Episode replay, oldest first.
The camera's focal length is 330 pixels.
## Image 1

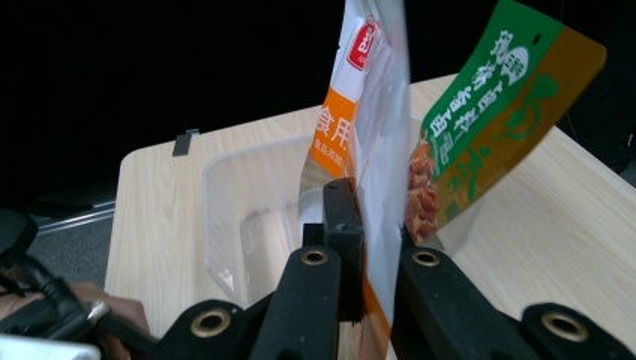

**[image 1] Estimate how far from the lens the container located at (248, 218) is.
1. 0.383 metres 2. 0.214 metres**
1. 0.383 metres

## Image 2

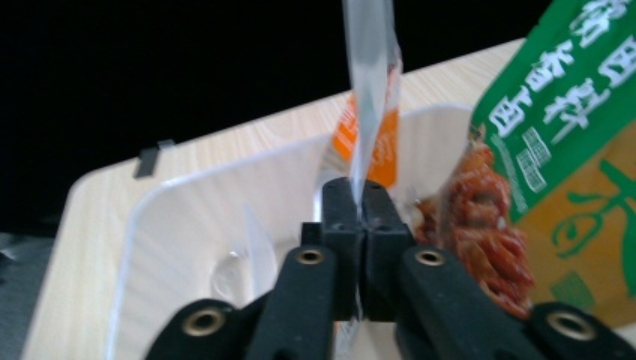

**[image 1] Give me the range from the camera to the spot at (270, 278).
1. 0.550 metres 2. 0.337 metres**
2. 0.337 metres

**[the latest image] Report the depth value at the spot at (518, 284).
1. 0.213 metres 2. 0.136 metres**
2. 0.136 metres

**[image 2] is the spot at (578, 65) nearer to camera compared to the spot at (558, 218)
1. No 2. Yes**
1. No

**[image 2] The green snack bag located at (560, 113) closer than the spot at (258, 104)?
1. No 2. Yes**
2. Yes

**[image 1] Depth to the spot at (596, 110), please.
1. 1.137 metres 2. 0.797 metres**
1. 1.137 metres

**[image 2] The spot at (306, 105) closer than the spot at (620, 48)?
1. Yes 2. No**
2. No

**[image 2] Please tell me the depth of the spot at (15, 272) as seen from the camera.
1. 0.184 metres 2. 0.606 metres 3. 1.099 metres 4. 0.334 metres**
3. 1.099 metres

